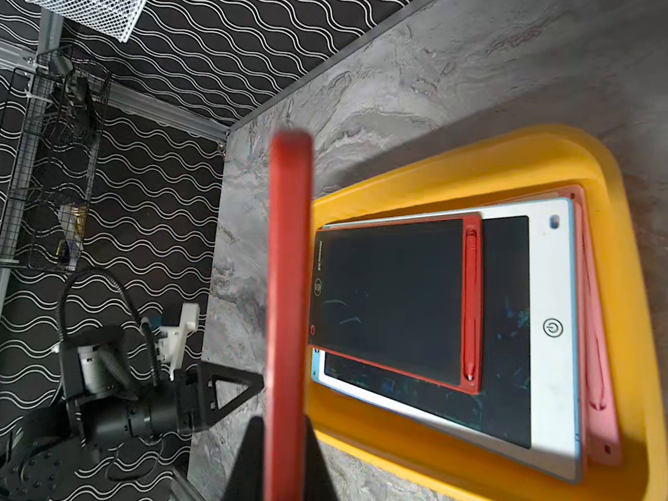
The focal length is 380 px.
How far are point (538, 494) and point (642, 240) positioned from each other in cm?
18.1

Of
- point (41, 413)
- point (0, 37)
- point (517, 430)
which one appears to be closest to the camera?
point (517, 430)

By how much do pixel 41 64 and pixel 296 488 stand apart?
81.0 centimetres

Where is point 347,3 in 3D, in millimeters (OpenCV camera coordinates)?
(17, -336, 539)

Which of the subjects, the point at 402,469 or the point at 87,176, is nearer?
the point at 402,469

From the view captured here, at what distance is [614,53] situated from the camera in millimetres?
332

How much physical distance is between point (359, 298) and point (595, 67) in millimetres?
297

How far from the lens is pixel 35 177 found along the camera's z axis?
2.098 ft

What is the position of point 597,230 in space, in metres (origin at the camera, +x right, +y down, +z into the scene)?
(0.184, -0.015, 0.297)

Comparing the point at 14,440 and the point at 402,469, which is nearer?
the point at 402,469

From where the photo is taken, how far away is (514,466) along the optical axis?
317 millimetres

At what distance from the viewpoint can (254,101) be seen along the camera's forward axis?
0.790 metres

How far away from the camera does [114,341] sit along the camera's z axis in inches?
15.85

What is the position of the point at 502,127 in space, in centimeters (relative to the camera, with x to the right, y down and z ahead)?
(16.3, -11.5, 39.3)

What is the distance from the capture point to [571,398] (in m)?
0.296

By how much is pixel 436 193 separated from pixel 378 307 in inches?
5.17

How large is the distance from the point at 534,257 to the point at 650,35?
18.0 centimetres

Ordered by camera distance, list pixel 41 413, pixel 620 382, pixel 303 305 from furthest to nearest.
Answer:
pixel 41 413, pixel 620 382, pixel 303 305

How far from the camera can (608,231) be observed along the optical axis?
0.932ft

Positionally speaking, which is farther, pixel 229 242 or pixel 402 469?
pixel 229 242

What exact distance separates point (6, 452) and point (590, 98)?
64.2cm

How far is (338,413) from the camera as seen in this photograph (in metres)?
0.451

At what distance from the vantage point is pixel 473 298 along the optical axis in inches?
14.05
